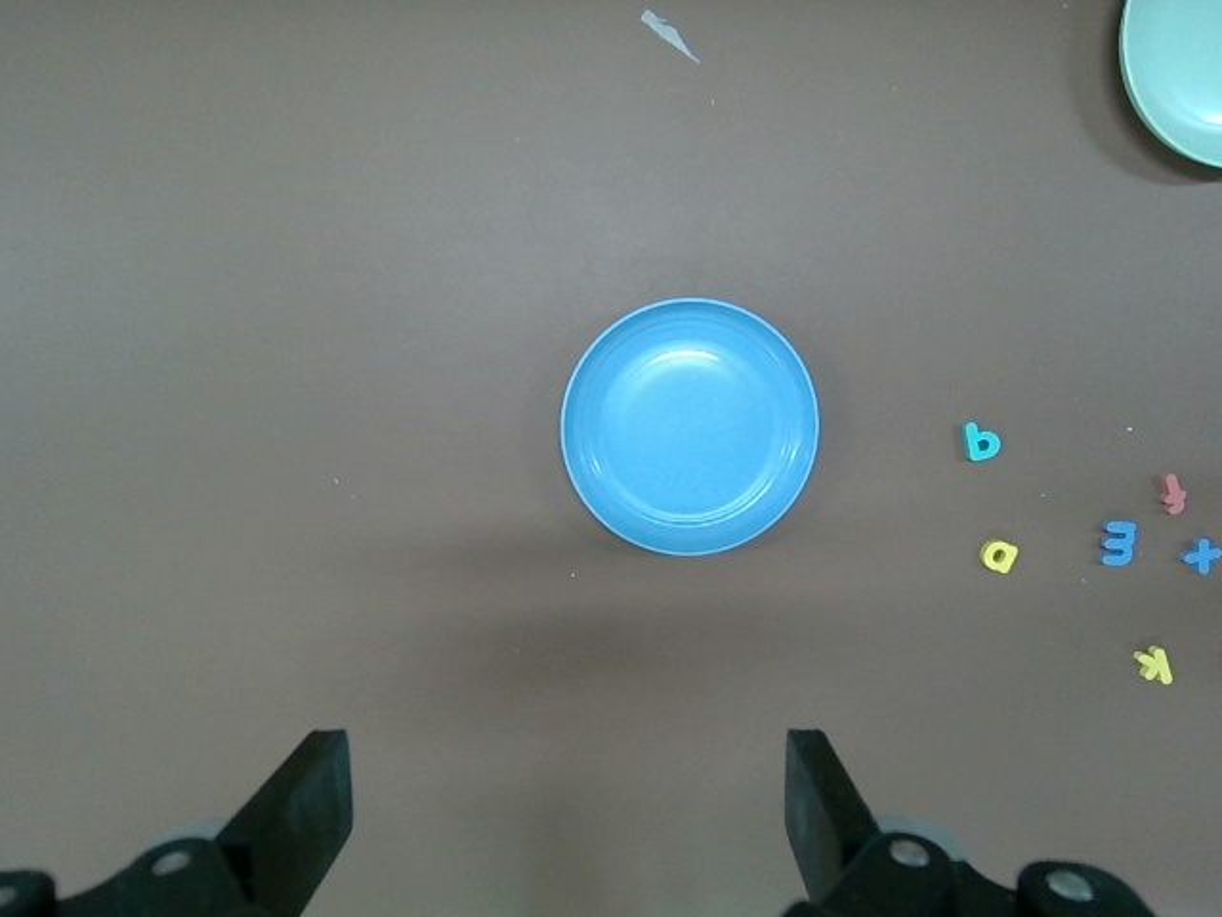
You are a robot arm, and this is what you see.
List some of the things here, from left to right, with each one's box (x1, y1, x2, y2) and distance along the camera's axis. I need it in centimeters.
1. blue plate: [561, 298, 819, 556]; 58.2 cm
2. blue plastic letter: [962, 422, 1002, 462]; 58.9 cm
3. yellow plastic letter: [980, 541, 1020, 575]; 60.5 cm
4. blue plastic letter: [1100, 520, 1138, 567]; 59.8 cm

